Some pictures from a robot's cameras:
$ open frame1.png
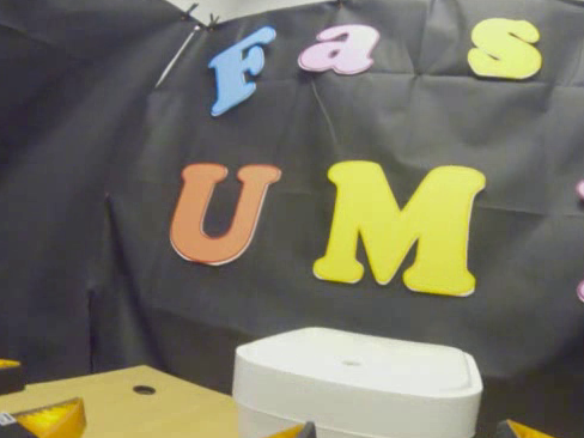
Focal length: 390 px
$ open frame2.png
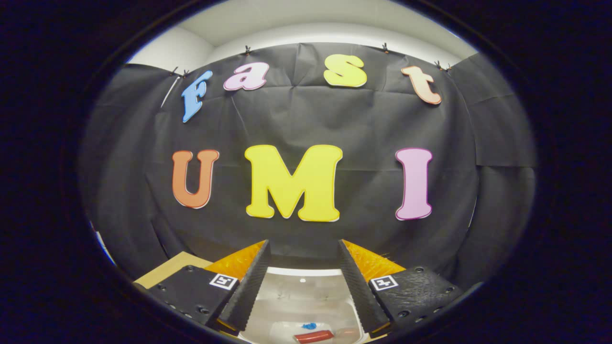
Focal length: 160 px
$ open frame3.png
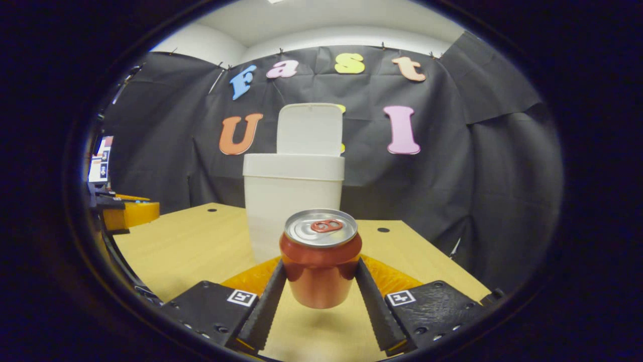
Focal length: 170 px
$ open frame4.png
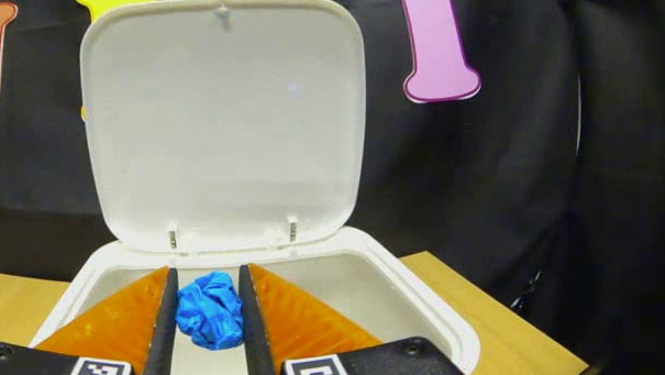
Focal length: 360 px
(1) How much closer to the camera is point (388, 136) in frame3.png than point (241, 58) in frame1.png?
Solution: 46.4 cm
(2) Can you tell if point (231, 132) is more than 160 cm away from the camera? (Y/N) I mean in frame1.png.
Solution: N
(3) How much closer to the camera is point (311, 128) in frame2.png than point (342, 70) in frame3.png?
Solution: 21.8 cm
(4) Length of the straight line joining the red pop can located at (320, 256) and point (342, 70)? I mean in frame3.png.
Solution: 106.7 cm
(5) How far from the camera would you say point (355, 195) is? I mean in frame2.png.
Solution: 50.0 cm
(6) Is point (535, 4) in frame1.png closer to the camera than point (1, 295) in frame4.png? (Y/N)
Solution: N
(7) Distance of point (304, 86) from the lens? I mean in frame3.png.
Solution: 77.9 cm
